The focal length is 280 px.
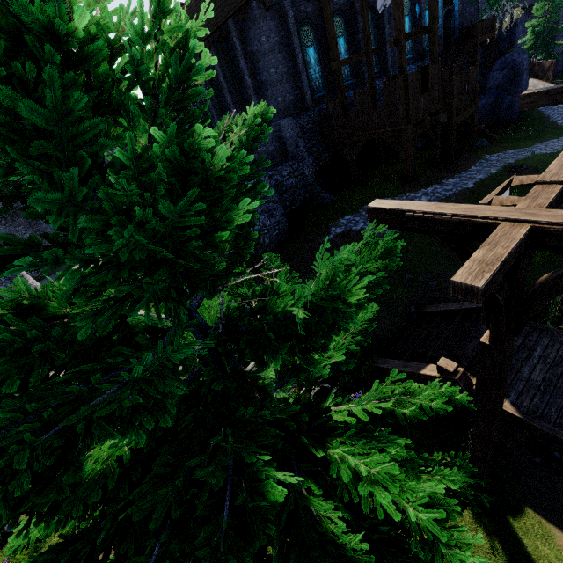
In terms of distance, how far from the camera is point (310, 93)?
1814 cm

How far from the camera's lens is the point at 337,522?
2414 millimetres

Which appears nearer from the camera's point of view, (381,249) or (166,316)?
(166,316)

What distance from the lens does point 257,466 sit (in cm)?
180

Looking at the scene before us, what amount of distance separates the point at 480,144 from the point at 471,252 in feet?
75.5

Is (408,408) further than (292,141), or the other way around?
(292,141)

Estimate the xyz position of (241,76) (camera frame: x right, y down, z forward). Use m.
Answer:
(-2.61, -13.35, 18.38)

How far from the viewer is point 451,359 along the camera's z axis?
7.73 metres

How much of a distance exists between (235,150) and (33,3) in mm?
1654

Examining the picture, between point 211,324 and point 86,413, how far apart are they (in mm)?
2250

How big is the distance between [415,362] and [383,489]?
642 cm

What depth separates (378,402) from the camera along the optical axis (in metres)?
3.95

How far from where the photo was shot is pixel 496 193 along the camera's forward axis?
140 inches

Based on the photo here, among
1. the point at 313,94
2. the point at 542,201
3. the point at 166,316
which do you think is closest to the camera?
the point at 166,316

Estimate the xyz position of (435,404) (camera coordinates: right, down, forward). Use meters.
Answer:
(2.06, 1.64, 3.75)

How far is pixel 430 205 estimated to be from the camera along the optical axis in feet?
11.7

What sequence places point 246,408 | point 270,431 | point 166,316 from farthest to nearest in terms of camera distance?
point 246,408 > point 270,431 > point 166,316

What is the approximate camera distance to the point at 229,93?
792 inches

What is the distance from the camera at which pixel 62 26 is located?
4.65ft

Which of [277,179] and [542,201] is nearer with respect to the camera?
[542,201]

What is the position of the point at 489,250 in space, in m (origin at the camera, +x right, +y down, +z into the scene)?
(1.94, -0.29, 2.62)

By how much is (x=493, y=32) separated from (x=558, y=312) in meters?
29.3

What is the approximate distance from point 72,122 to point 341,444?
359 centimetres
